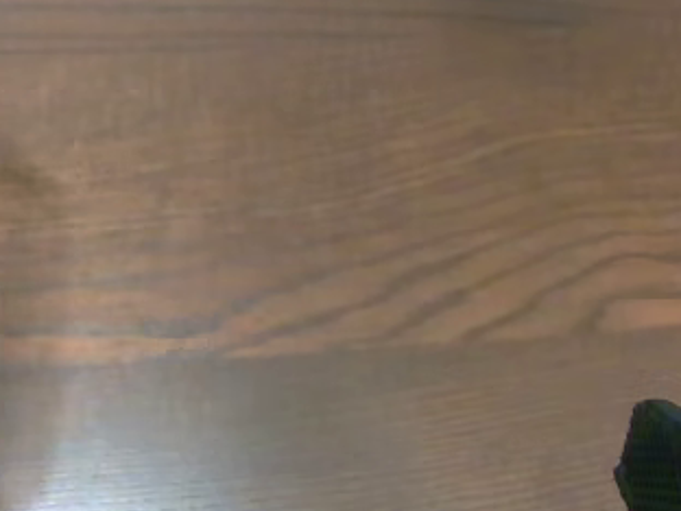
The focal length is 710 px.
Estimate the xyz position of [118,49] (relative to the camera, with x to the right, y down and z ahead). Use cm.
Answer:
(-14.2, -13.2, 43.3)

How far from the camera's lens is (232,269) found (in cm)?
42.5

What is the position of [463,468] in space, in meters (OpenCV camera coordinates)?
(0.069, 0.121, 0.424)

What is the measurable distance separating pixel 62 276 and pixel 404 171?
21.8 centimetres

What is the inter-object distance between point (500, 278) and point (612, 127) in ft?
0.393

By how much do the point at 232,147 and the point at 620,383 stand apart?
10.62 inches

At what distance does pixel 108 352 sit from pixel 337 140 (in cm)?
18.8

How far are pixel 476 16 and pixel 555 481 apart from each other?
285 mm

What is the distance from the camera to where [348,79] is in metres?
0.443

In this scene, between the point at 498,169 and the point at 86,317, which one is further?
the point at 498,169

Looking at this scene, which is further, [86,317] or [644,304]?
[644,304]

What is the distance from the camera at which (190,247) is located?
1.391ft

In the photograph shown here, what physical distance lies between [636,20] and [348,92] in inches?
7.59

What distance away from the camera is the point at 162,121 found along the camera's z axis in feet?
1.412

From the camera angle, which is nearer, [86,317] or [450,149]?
[86,317]

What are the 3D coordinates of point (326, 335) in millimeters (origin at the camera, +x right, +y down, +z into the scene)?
(-9, 46, 425)

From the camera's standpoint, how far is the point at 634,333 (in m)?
0.440

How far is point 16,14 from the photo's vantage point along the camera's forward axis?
430mm

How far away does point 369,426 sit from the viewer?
422mm

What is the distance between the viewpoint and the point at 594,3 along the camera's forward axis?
0.461 metres

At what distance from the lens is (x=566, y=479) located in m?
0.428
